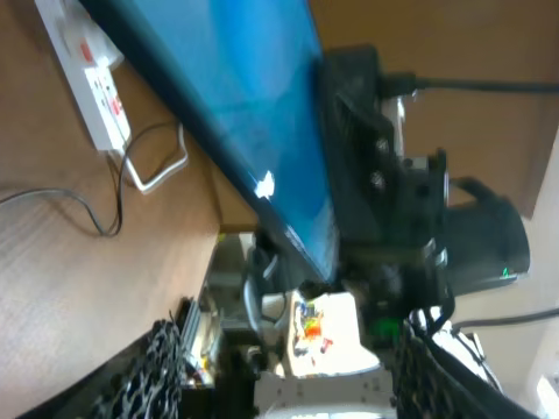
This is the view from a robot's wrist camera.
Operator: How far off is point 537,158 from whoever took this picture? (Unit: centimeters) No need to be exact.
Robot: 84 centimeters
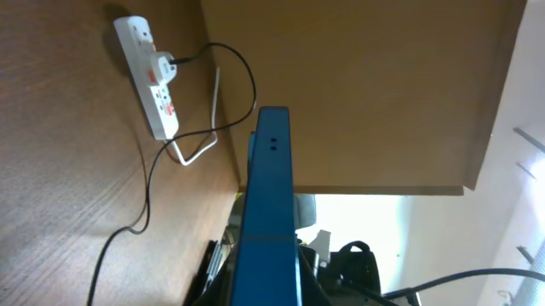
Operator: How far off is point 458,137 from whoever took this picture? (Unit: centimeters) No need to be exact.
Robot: 83 centimeters
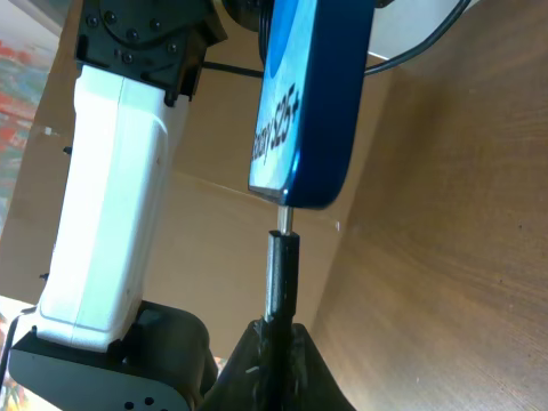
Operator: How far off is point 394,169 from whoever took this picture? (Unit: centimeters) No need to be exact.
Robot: 71 centimeters
